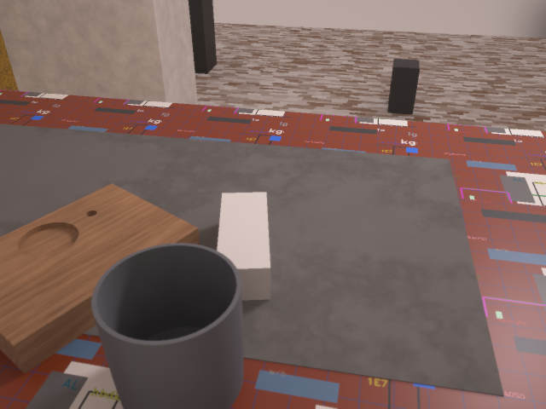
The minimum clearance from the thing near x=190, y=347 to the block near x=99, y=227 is 39 millimeters.
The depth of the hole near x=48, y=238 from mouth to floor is 5 millimeters.
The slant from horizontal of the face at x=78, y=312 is 90°.
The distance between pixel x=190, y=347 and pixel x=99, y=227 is 187 millimeters.
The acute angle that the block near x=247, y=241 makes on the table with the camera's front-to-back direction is 2°.
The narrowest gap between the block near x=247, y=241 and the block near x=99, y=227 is 17 millimeters.
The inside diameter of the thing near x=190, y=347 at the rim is 73 millimeters.
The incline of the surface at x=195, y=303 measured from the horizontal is 89°.
